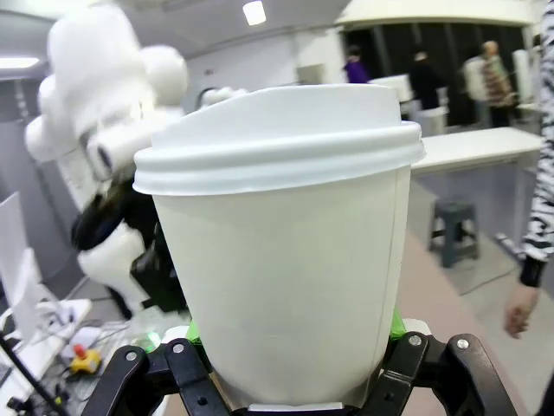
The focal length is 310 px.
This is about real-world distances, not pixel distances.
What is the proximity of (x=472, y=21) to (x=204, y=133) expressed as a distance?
723.7cm

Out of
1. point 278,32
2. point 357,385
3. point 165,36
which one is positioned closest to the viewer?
point 357,385

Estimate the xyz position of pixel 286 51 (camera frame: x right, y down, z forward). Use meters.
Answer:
(0.194, -3.244, 5.647)

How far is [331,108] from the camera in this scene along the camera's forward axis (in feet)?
0.212

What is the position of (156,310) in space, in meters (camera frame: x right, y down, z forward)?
(-0.331, 0.259, 0.793)

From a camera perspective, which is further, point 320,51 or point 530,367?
point 320,51

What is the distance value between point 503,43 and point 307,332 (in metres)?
7.656

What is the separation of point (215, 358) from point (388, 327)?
0.054 meters

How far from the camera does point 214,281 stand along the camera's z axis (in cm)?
7.3

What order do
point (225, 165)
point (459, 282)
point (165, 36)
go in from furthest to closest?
point (165, 36), point (459, 282), point (225, 165)

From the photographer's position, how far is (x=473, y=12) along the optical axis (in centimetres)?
451.4

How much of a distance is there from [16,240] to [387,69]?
6356 mm

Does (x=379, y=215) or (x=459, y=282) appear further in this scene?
(x=459, y=282)

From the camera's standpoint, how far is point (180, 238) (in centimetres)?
7.3

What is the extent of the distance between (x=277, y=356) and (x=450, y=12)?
7.020 metres

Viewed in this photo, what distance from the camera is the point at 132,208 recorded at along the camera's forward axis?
0.837 ft

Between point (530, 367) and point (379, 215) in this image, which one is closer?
point (379, 215)

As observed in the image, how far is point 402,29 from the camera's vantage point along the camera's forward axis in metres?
5.123

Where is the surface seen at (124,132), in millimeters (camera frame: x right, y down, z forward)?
(-114, -62, 210)

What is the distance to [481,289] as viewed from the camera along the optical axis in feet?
5.358

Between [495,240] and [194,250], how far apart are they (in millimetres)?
2579

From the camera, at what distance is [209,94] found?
6.789ft

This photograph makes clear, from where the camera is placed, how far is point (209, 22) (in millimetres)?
3896
